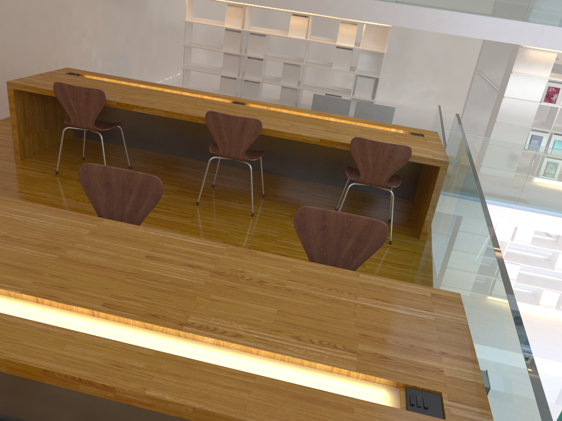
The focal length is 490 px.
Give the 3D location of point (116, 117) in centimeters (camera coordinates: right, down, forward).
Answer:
(-145, -82, 429)

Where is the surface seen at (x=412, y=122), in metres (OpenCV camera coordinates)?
(2.52, -1.68, 9.31)

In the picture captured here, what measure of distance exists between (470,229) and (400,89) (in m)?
9.12

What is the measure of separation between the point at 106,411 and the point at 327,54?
10355 mm

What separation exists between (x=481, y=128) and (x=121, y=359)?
8819 millimetres

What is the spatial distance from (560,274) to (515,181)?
195 inches

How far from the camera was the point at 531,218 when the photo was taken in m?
5.88

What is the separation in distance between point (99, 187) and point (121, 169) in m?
0.14

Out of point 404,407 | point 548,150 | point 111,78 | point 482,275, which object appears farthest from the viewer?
point 548,150

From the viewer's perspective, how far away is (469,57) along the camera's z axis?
10.2 metres

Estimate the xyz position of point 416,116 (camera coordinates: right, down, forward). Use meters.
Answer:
(2.73, -1.90, 9.83)

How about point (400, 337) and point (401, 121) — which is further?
point (401, 121)

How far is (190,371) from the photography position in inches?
48.4

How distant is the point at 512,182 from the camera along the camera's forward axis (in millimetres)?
5885

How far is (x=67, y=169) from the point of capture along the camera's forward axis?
12.3 feet

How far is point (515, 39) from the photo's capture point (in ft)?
16.9

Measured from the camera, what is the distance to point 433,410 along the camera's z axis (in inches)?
48.3

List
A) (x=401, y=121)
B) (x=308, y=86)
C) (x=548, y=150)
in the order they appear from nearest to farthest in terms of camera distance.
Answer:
(x=548, y=150) → (x=308, y=86) → (x=401, y=121)

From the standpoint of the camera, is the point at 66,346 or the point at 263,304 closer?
the point at 66,346

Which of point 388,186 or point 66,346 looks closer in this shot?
point 66,346

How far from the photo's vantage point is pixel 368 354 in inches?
54.0

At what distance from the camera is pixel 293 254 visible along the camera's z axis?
3.04 metres

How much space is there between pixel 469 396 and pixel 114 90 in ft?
10.9
